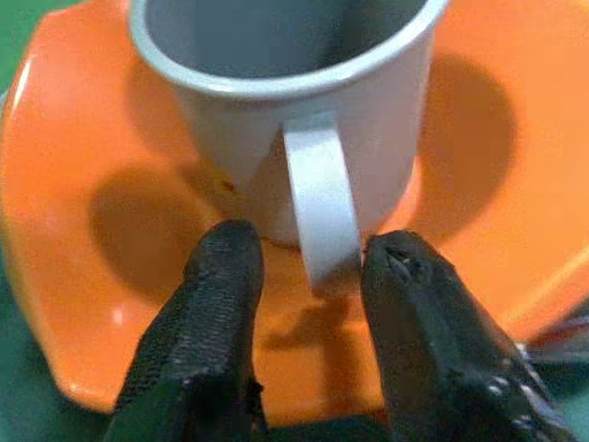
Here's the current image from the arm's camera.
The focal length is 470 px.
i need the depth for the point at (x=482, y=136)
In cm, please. 14.7 cm
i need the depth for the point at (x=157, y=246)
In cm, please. 15.4 cm
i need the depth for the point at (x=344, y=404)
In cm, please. 10.2 cm
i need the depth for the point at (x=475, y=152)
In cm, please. 14.7 cm
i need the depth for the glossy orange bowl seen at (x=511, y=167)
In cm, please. 13.6 cm
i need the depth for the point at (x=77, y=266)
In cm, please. 13.7 cm
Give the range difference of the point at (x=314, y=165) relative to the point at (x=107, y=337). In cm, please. -2.4 cm
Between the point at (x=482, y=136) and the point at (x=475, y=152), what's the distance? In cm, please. 0.5 cm
